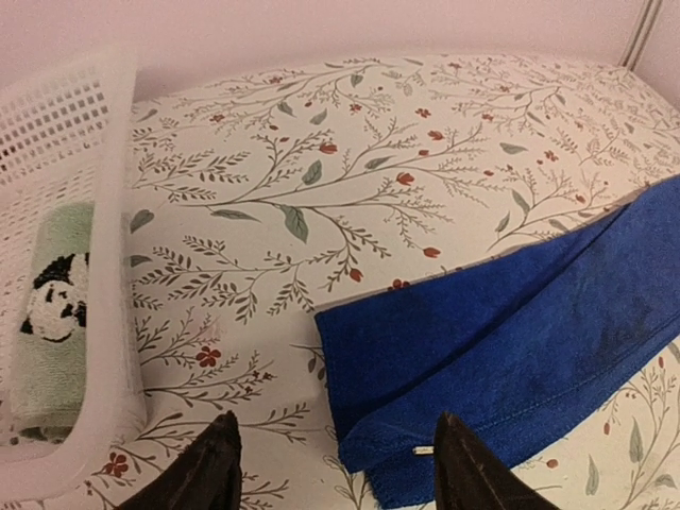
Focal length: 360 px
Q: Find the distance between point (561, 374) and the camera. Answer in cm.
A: About 19.2 centimetres
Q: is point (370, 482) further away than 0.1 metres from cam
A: Yep
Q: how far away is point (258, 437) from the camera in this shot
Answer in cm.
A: About 17.6 centimetres
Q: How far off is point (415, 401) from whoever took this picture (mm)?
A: About 185 millimetres
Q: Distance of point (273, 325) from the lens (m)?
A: About 0.216 metres
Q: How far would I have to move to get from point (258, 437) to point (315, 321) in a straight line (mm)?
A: About 77 millimetres
